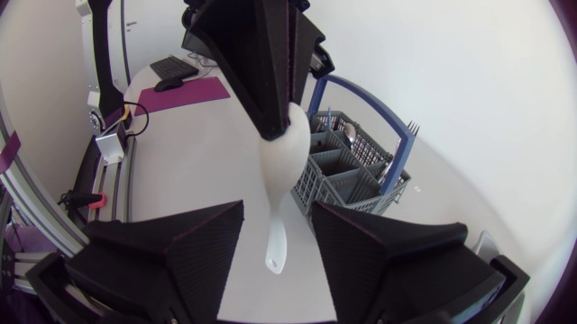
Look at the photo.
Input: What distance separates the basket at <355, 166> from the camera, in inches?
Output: 12.2 in
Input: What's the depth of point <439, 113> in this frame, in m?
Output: 0.553 m
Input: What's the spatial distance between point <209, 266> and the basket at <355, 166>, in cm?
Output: 27.9 cm
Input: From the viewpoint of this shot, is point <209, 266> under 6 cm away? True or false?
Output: False
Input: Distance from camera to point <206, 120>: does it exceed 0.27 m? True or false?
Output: True
